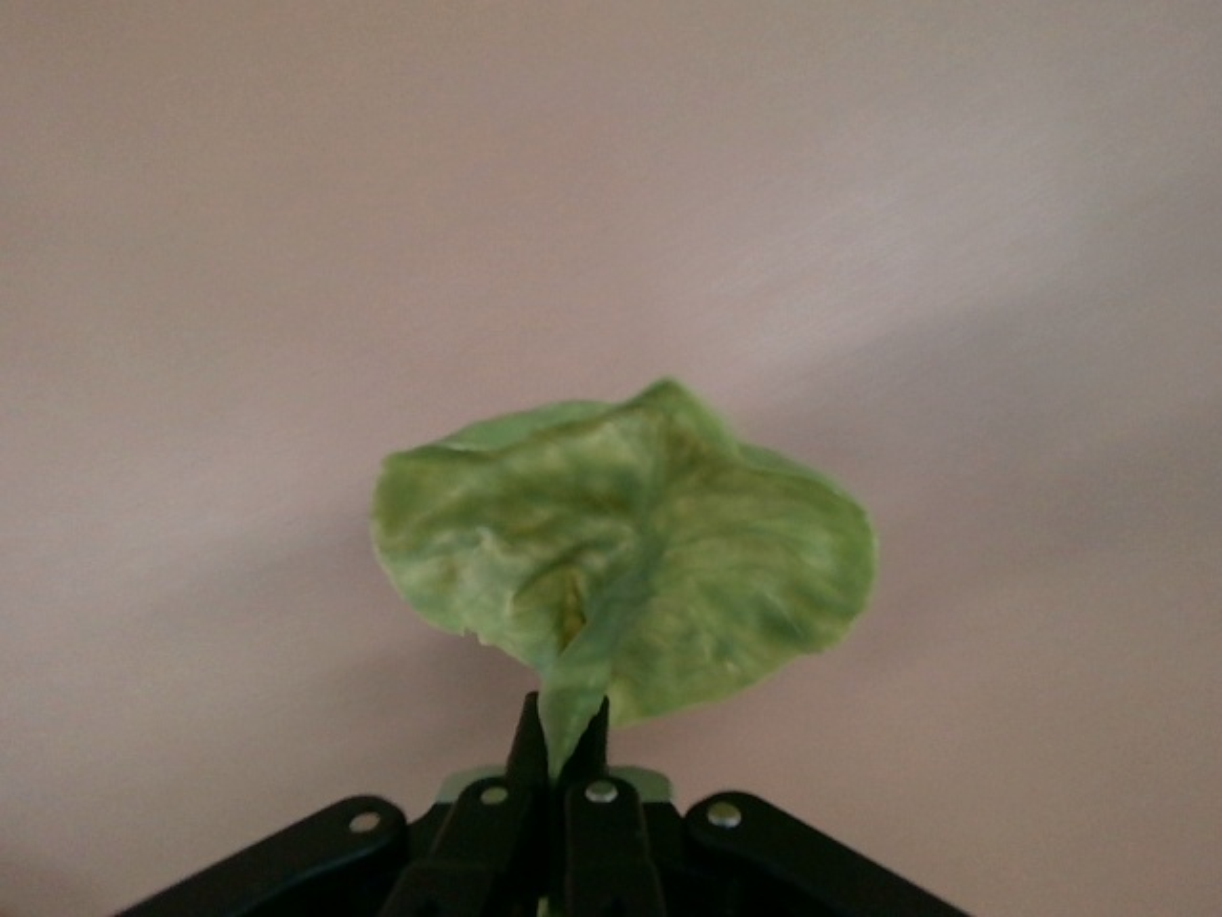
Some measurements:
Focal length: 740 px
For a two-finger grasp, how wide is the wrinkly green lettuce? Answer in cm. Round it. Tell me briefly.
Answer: Best guess: 11 cm.
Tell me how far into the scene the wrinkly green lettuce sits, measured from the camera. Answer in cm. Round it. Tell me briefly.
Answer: Looks like 20 cm.
